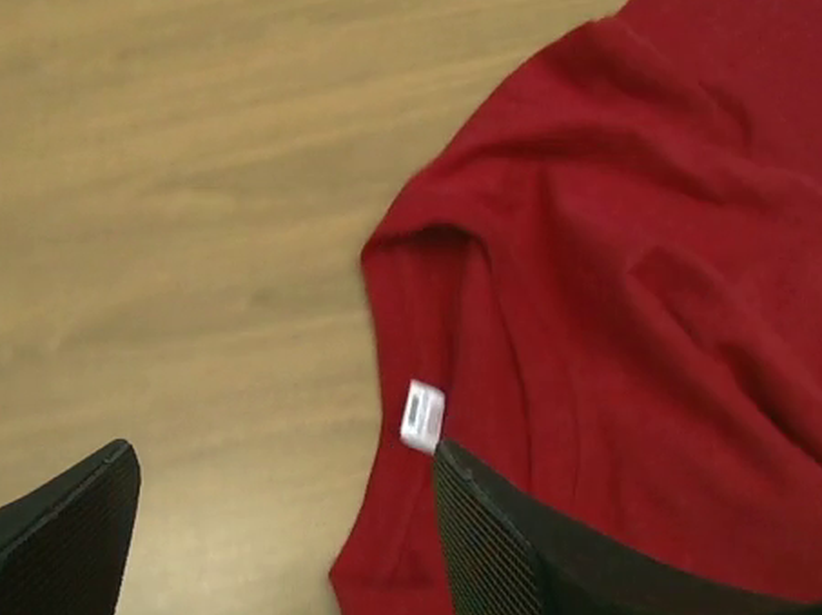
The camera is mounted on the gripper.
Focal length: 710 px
Prompt: Is the gap between the gripper fingertips and the red shirt located at (630,274) larger than 50 centimetres, measured in a straight line?
[A] Yes
[B] No
Response: [B] No

Prompt: Tell me: left or right, which way does the small white neck label have to move in this photo to be in line with the gripper?
[A] left
[B] right
Response: [A] left

Prompt: Down or up: in the picture, where is the small white neck label compared with the red shirt located at (630,274)?
[A] down
[B] up
Response: [A] down

